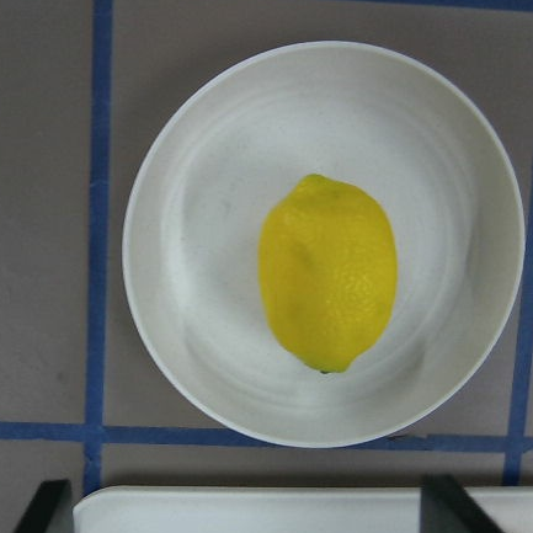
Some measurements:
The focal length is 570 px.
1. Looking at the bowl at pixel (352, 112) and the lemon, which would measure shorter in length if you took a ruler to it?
lemon
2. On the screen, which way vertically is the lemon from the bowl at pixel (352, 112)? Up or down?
down
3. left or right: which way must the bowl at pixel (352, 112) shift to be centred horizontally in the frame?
left
